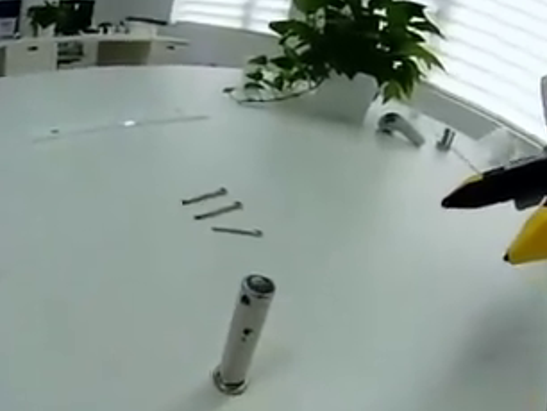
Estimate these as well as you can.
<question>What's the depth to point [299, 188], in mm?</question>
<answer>422</answer>
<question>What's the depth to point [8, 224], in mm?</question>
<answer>239</answer>
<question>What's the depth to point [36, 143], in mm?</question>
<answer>388</answer>
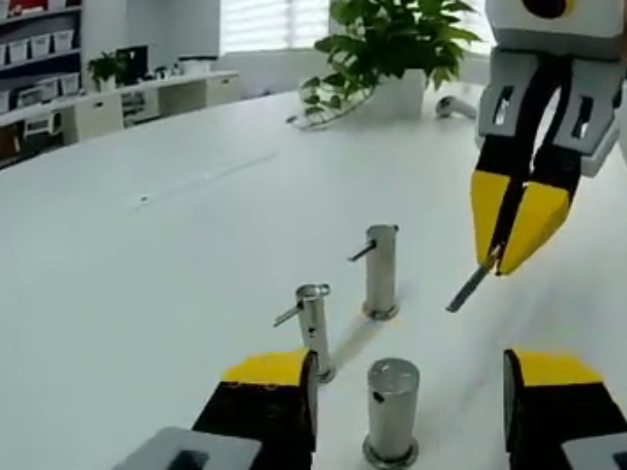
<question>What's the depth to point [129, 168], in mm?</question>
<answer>603</answer>
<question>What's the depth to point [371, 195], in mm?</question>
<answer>455</answer>
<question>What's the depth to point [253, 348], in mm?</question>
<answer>238</answer>
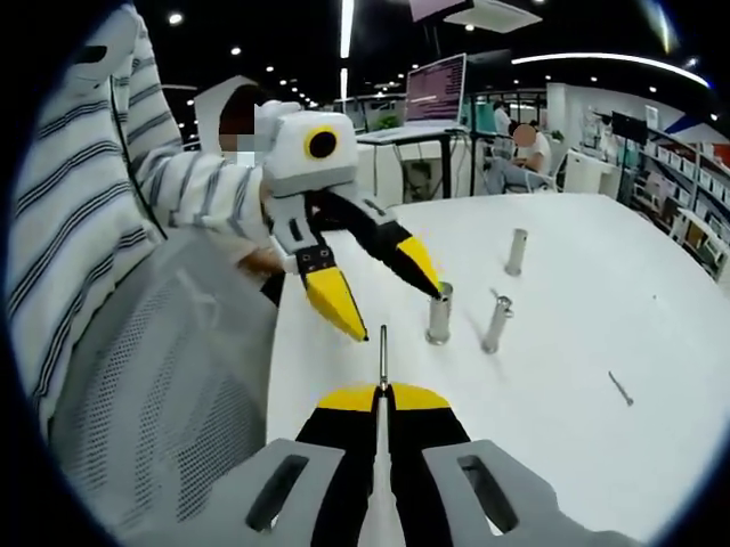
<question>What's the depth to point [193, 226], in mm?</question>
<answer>233</answer>
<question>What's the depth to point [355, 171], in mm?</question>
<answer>194</answer>
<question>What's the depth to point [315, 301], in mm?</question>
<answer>139</answer>
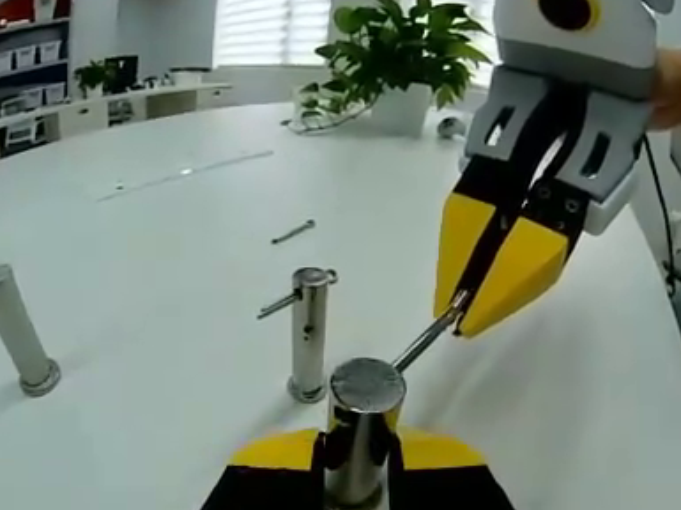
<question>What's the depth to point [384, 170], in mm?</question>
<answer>524</answer>
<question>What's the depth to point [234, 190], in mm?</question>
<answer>405</answer>
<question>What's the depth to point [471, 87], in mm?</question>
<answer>2187</answer>
